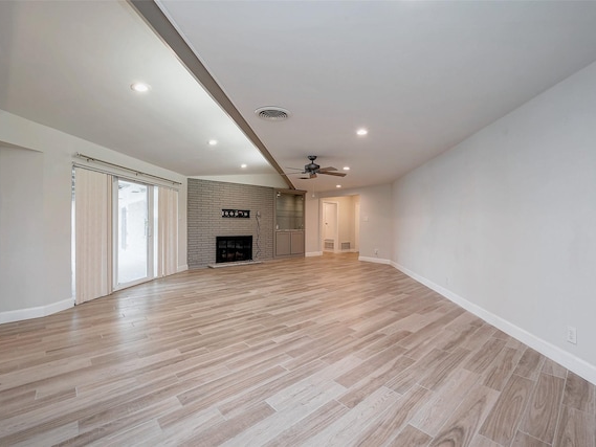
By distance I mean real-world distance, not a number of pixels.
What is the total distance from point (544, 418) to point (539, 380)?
0.51 m

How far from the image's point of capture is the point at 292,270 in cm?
691

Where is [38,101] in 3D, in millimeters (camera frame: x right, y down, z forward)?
(-2655, -1260, 2876)

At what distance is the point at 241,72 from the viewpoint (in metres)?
2.18

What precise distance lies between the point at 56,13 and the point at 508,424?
146 inches

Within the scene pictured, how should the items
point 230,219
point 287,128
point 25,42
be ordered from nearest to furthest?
point 25,42, point 287,128, point 230,219

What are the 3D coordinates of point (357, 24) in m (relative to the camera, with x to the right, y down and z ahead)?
(0.37, -1.21, 1.60)

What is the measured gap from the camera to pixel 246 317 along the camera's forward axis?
3.45 meters

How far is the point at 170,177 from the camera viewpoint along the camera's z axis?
253 inches

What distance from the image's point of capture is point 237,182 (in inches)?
319

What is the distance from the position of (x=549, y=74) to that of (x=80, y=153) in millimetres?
5597

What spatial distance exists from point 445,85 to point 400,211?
4.85 m

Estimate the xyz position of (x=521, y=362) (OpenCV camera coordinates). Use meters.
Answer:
(1.96, 1.22, 2.23)

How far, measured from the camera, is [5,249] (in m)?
3.42

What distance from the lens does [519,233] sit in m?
2.68

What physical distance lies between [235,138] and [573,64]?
3865 mm

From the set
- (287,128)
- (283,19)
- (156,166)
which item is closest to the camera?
(283,19)

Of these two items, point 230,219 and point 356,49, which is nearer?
point 356,49

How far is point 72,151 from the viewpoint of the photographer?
13.0 feet

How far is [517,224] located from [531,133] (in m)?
0.93

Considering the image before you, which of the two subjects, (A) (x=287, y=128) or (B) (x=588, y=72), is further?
(A) (x=287, y=128)

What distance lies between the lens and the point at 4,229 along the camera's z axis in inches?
134

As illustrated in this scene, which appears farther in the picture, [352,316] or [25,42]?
[352,316]
